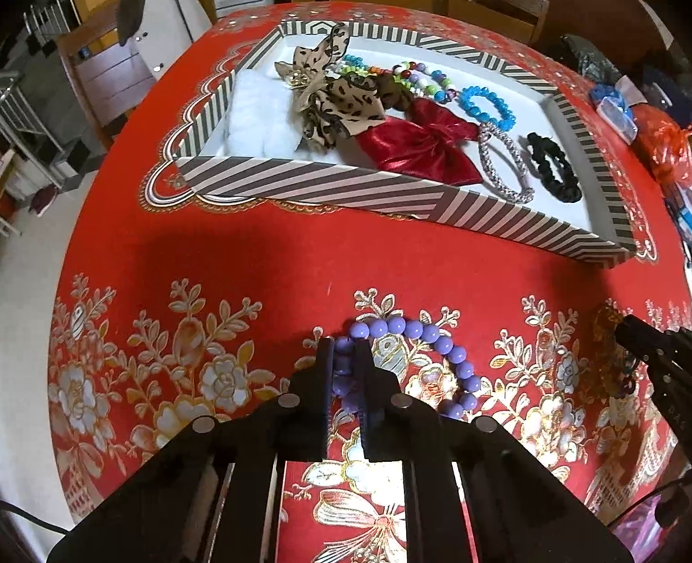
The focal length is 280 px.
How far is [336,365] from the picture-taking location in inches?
4.90

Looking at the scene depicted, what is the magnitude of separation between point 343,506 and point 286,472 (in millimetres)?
34

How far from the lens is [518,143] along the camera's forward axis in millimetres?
187

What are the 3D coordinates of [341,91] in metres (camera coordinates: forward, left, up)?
(0.136, 0.002, 0.113)

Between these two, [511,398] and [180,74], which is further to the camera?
[180,74]

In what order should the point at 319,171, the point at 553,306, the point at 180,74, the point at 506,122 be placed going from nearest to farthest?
the point at 319,171 < the point at 553,306 < the point at 506,122 < the point at 180,74

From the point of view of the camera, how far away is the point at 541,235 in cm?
13.8

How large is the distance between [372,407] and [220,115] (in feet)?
0.634

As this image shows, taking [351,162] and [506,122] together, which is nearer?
[351,162]

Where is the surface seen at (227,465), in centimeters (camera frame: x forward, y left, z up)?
(6.1, 3.4, -5.3)

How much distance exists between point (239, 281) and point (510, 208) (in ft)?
0.483

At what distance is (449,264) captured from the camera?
0.483ft

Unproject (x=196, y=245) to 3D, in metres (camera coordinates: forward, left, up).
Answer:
(0.142, 0.086, 0.021)

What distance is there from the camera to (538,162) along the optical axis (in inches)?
6.70

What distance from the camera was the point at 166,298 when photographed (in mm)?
131

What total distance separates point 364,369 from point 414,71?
0.273 m

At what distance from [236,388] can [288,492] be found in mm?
59

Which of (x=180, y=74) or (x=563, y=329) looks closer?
(x=563, y=329)

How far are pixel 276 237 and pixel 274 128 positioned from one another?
0.063m

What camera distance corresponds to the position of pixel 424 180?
0.118m

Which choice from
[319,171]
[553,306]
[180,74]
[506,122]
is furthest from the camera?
[180,74]

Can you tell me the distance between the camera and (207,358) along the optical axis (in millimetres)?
123

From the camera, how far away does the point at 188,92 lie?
196mm
